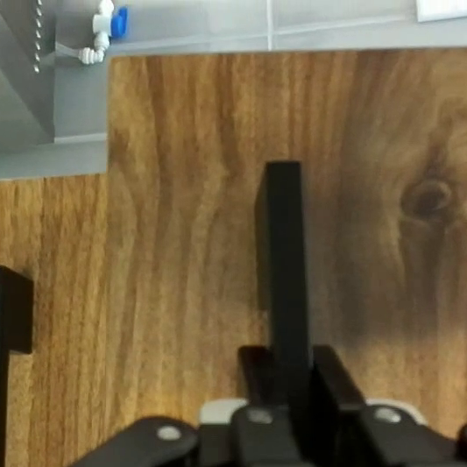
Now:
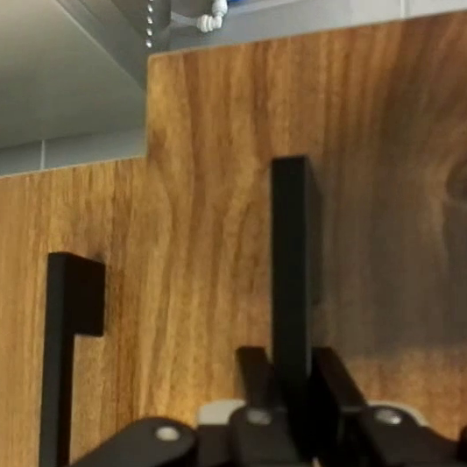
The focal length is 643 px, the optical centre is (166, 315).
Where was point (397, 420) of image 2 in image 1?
on the gripper
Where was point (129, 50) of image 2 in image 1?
[19, 71]
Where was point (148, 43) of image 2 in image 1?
[36, 68]
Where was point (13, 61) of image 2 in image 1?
out of view
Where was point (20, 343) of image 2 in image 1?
out of view
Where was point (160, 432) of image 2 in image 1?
on the gripper
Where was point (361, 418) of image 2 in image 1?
on the gripper
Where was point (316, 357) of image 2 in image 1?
on the gripper
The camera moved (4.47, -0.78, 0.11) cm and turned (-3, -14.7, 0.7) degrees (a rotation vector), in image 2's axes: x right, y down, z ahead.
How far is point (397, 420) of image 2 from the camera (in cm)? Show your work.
In image 1: it moves with the camera, so can't triangulate
Depth by eye: about 12.8 cm
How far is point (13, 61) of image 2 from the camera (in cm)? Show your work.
In image 1: out of view, so can't triangulate
Depth by eye: about 54.8 cm
